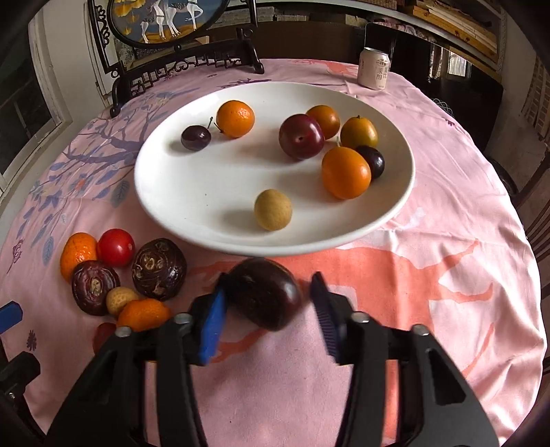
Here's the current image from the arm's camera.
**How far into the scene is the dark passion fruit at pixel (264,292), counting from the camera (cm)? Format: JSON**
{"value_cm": 9.2}

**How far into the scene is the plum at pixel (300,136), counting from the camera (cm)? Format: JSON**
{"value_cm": 15.9}

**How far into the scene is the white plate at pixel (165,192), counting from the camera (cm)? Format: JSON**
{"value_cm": 15.4}

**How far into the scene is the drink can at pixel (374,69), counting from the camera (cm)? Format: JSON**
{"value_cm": 30.0}

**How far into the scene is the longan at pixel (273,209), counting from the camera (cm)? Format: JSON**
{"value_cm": 12.9}

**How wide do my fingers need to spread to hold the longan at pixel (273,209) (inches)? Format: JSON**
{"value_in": 1.0}

